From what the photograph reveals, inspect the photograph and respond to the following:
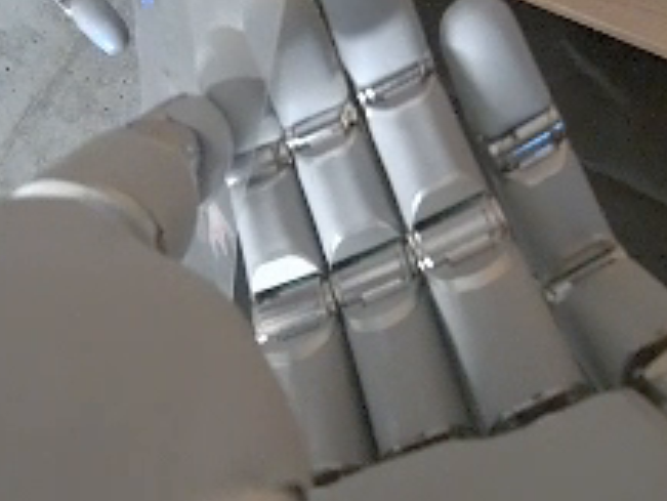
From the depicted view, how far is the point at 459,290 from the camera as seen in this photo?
10.8 centimetres

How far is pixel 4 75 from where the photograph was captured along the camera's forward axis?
811 mm

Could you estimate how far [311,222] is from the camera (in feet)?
0.41

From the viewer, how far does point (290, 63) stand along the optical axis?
0.13 metres

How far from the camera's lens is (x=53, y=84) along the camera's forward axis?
844 mm

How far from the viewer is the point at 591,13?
549mm

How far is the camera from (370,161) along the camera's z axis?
12.2 centimetres

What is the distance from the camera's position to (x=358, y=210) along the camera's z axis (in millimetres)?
119

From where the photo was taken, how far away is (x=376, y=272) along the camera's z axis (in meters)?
0.12
